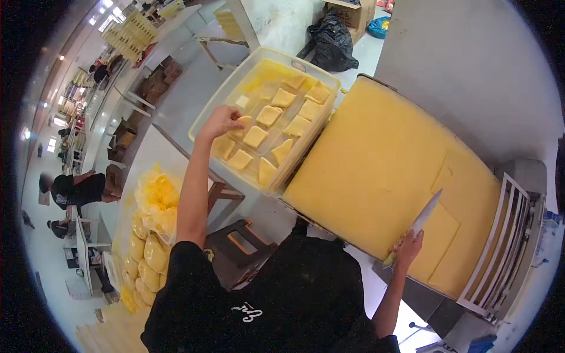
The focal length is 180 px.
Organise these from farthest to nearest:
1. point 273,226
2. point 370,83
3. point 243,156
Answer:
point 273,226
point 370,83
point 243,156

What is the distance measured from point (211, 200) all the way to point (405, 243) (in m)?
0.82

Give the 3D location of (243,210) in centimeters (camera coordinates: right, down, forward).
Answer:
(-42.4, 26.8, 144.5)

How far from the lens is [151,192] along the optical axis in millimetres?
649

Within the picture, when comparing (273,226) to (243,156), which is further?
(273,226)

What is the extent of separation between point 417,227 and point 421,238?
1.43 inches

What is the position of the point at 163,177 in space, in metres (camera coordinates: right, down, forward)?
(-0.623, 0.000, 0.697)

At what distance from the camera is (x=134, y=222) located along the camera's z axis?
0.74m

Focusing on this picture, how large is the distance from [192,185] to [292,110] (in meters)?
0.33

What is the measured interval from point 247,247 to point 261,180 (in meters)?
0.76

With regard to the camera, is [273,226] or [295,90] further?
[273,226]

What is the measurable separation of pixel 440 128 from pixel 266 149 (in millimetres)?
597

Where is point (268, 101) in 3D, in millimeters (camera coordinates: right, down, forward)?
(-76, -228, 505)

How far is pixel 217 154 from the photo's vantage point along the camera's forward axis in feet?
1.55

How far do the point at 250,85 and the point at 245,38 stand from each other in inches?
34.64

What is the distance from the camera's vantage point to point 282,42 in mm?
1215

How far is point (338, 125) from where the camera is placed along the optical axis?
1.730 ft

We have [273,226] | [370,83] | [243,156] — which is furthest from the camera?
[273,226]

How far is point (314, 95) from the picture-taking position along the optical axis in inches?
18.53

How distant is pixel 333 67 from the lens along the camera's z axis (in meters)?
1.46

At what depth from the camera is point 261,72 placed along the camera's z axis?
0.51 m

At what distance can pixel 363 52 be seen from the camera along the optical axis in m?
1.48
